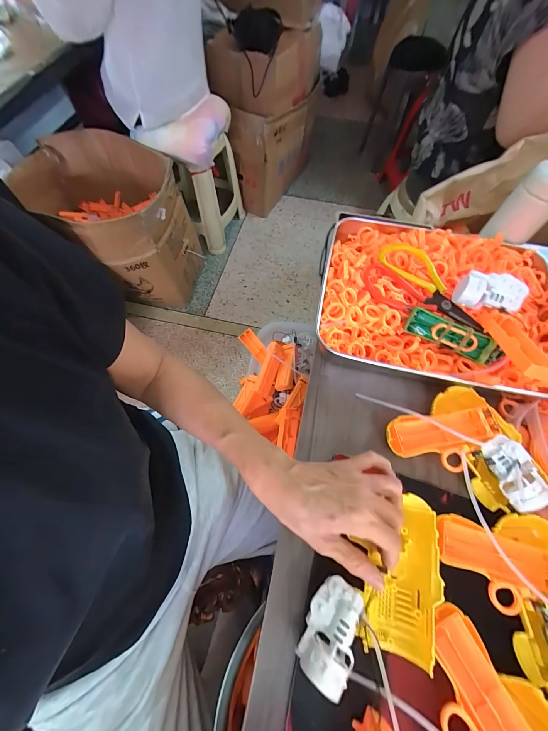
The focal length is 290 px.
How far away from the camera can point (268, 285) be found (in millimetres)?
1329

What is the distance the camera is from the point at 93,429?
213mm

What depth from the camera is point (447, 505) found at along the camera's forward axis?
31.1 cm

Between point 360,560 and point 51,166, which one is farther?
point 51,166

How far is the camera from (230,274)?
1.34m

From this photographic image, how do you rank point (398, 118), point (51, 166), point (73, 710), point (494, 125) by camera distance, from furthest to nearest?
point (398, 118) > point (51, 166) > point (494, 125) > point (73, 710)

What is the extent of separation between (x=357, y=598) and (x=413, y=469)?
0.479ft

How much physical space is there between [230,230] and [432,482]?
149.2cm

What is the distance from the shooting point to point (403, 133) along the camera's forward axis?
4.745 ft

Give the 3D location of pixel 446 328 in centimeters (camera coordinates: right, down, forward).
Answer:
(20.7, -4.5, 34.4)

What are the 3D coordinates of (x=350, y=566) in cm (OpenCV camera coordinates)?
(6.6, 17.3, 24.7)

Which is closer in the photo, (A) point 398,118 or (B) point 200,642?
(B) point 200,642

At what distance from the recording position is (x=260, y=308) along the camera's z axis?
1274 mm

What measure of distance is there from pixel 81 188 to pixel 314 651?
1.76 metres

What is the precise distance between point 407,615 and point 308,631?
97mm

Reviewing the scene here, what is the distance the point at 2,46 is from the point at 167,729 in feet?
4.89

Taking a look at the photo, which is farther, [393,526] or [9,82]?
[9,82]

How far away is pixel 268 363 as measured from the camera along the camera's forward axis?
557 millimetres

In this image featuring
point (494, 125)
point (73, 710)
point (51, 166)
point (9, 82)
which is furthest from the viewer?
point (51, 166)

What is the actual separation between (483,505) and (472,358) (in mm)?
167

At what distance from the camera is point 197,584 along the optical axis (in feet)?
1.26

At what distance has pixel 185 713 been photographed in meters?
0.36

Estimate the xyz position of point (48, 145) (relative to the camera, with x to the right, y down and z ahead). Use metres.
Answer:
(-0.840, -0.820, 1.068)
